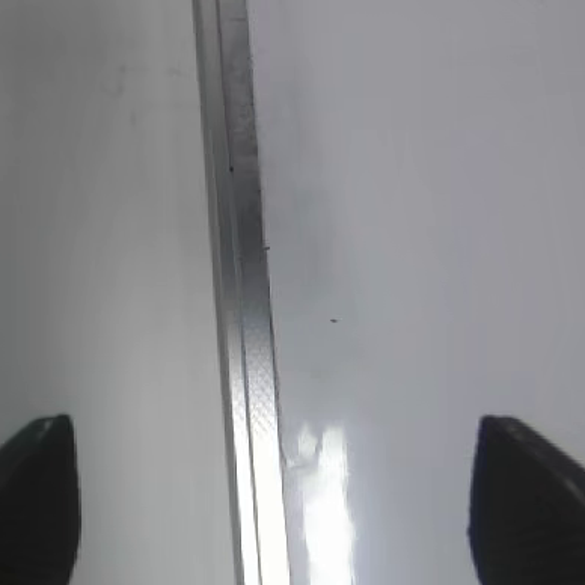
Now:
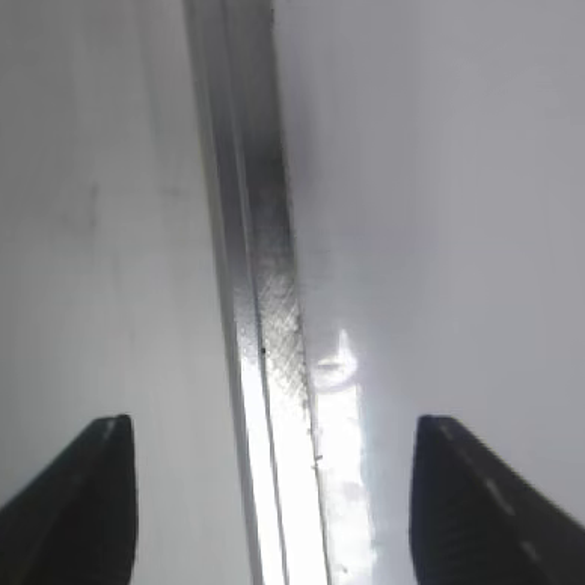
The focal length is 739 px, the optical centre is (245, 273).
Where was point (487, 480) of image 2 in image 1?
on the gripper
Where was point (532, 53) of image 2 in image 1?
out of view
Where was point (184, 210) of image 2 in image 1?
[180, 80]
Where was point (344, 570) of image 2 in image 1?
[281, 333]
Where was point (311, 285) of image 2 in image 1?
[261, 129]
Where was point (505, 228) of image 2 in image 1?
[389, 96]
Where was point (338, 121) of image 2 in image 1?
[280, 23]
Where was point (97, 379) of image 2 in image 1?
[115, 191]
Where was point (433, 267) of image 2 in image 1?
[342, 120]
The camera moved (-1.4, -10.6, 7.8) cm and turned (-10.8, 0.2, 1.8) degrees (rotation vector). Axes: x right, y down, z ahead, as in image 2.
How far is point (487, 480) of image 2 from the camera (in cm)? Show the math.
In image 1: it moves with the camera, so can't triangulate
Estimated depth ≈ 9.4 cm
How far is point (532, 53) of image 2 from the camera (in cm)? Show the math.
In image 1: out of view, so can't triangulate
Estimated depth ≈ 17.4 cm
